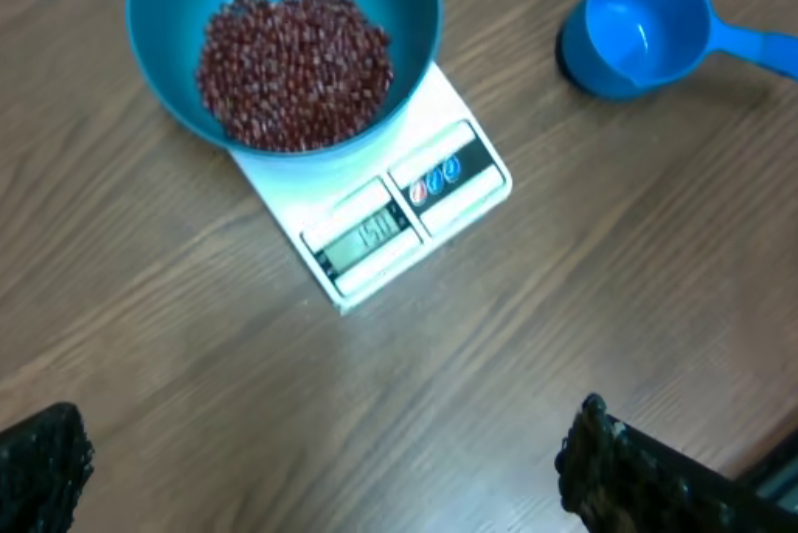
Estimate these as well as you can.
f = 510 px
Prompt: Which is nearer the fingertip pads, the scale at (460, 159) or the bowl at (156, 67)?
Response: The bowl.

